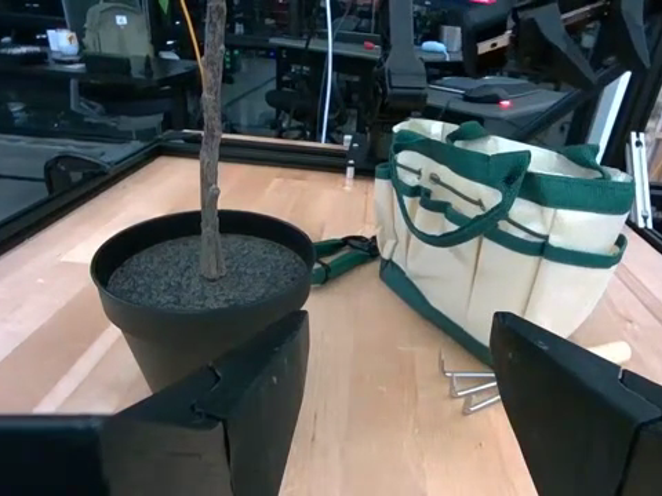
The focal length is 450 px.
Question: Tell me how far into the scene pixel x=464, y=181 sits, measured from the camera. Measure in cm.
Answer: 29.0 centimeters.

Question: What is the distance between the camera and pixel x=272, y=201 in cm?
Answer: 60.9 centimeters.

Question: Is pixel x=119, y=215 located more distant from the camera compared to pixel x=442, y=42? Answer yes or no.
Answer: No.

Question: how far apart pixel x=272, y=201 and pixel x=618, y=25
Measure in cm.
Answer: 42.5 centimeters.

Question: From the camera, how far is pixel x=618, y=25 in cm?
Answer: 36.8 centimeters.

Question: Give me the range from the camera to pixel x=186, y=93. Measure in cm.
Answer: 237.4 centimeters.

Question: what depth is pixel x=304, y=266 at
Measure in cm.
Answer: 28.4 centimeters.

